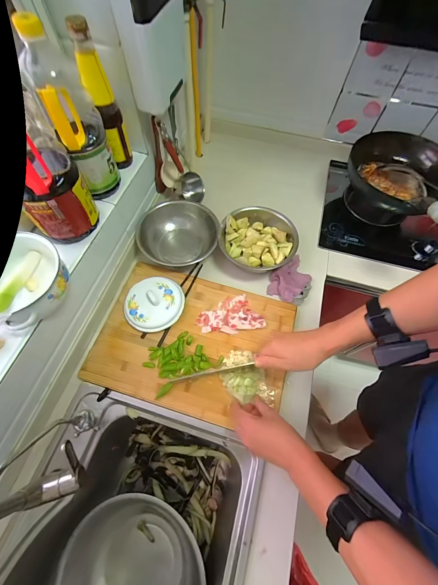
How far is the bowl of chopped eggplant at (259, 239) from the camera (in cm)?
71.5
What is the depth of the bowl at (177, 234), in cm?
73.5
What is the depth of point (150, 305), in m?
0.605
